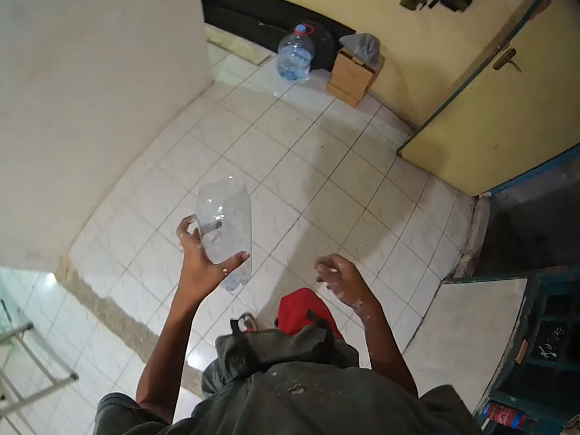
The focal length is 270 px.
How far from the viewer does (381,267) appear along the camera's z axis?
1.59m

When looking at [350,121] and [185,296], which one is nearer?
[185,296]

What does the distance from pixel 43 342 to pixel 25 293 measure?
39.7 cm

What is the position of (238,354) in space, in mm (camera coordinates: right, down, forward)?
(-91, 258, 448)

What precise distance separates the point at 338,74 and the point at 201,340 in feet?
6.19

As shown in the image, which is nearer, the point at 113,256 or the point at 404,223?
the point at 113,256

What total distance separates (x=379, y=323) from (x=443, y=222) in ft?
5.40

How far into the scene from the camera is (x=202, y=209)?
1.233 feet

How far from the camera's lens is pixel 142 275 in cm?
133.3

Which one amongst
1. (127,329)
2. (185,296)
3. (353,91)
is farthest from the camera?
(353,91)

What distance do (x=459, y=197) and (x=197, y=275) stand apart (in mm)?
2120

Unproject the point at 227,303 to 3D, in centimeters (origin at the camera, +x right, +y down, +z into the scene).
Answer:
(-34.3, 47.5, 139.1)

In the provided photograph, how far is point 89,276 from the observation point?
1.27 meters

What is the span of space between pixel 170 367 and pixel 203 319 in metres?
1.11

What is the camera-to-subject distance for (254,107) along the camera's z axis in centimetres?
172.1

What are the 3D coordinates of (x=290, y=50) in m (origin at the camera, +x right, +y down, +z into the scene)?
(0.053, -1.203, 1.641)

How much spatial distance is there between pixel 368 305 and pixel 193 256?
0.30 meters

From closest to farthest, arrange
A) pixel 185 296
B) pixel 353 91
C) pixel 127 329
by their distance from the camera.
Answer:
pixel 185 296
pixel 127 329
pixel 353 91

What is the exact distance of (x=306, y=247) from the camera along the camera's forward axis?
1542mm

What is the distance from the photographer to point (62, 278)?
1238 mm

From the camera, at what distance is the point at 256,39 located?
186.8cm

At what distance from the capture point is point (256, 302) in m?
1.42

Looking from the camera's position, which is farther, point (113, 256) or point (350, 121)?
point (350, 121)
